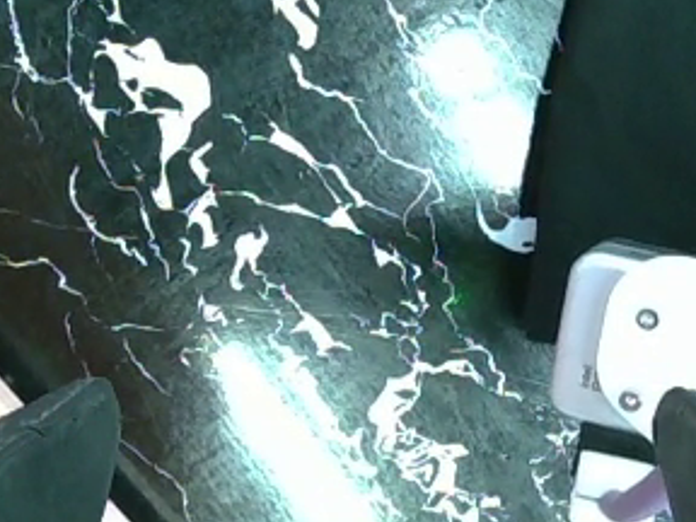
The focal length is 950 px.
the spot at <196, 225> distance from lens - 13.1in
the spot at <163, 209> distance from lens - 13.0in
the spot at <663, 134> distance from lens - 13.6in
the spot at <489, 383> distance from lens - 14.0in
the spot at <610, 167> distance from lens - 13.6in
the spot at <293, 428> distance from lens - 13.7in
